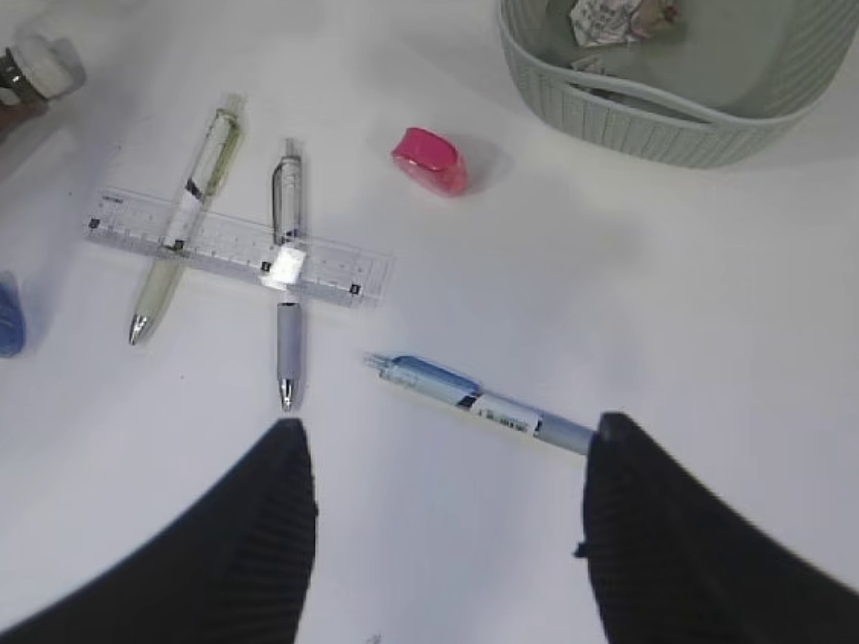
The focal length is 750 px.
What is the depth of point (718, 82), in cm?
40.3
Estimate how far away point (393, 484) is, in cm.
37.4
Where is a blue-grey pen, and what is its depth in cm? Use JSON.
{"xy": [405, 370], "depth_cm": 37.9}
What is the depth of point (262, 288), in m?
0.403
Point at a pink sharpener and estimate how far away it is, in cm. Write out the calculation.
Location: (425, 156)
Edge pixels: (400, 140), (466, 184)
Apparent size = √((466 − 400)² + (184 − 140)²) = 79 px
True size ≈ 4.1 cm
Depth = focal length × true size / apparent size = 750 × 4.1 / 79 = 38.9 cm
